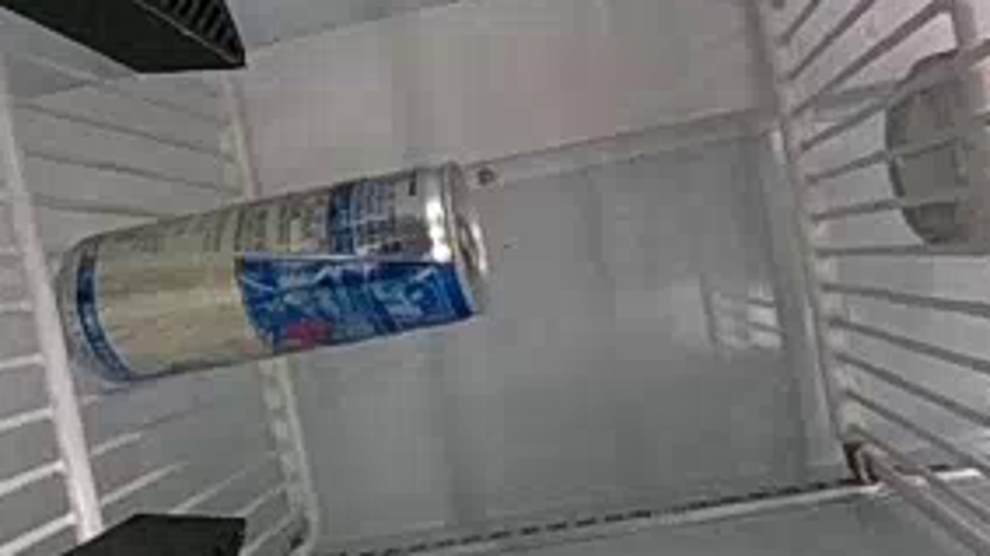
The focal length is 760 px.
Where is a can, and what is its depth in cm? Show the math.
Location: (334, 267)
Opposite edges: (257, 203), (287, 351)
Apparent size = sqrt((287 - 257)^2 + (351 - 203)^2) = 151 px
Physical size: about 4.8 cm
Distance = focal length * physical size / apparent size = 760 * 4.8 / 151 = 24.2 cm
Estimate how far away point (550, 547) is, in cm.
36.2
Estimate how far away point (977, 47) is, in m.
0.190
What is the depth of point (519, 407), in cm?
41.5
